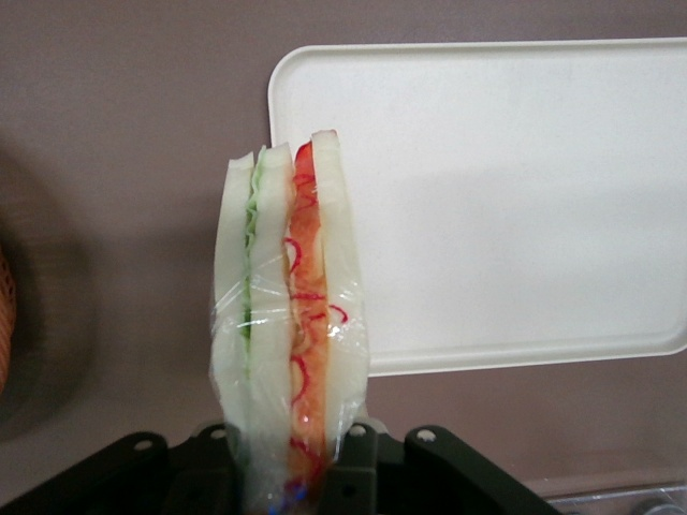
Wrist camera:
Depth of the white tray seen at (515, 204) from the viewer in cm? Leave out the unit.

34.7

